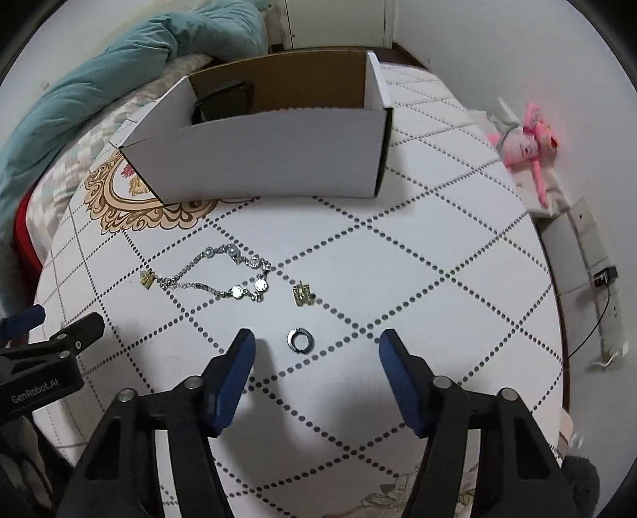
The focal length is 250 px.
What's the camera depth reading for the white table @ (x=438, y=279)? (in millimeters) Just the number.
136
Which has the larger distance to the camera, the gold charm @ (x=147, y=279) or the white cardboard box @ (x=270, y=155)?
gold charm
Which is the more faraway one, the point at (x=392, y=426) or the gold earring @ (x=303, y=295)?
gold earring @ (x=303, y=295)
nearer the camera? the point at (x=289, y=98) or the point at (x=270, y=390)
point at (x=270, y=390)
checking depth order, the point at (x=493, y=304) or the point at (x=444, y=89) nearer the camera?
point at (x=493, y=304)
